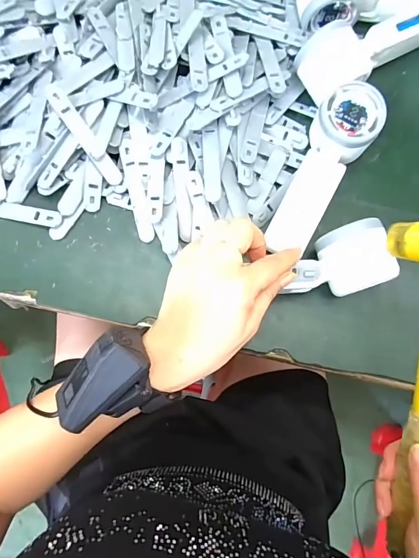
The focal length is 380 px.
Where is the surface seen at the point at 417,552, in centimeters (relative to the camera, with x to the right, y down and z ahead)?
(14.0, 18.4, 23.9)

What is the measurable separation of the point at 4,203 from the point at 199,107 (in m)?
0.202

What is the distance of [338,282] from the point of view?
32.3 cm

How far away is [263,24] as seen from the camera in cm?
39.5

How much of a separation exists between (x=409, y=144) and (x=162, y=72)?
263mm

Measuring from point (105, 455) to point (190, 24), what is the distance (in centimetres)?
45.7

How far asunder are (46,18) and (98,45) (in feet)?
0.205

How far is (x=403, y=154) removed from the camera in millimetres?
394

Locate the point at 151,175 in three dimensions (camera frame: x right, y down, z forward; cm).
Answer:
(-5.3, -9.5, 35.6)

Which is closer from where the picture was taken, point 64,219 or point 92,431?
point 92,431

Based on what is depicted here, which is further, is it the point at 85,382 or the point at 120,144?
the point at 120,144

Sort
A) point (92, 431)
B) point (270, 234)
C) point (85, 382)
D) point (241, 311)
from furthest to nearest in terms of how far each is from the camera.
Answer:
point (270, 234) → point (92, 431) → point (241, 311) → point (85, 382)

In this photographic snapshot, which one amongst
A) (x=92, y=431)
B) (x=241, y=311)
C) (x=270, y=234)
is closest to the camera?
(x=241, y=311)

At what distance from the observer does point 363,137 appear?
33.7 centimetres

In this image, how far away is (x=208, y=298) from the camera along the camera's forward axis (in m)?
0.259

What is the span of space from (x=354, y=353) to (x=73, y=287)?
0.882ft

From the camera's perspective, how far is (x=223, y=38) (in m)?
0.373

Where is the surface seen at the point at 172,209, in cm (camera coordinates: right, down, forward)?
(-3.4, -6.4, 35.4)

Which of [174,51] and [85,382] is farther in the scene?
[174,51]

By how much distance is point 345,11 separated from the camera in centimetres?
38.8

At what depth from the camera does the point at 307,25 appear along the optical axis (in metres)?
0.395

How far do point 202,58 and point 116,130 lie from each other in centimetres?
10.8

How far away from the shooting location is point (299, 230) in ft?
1.118
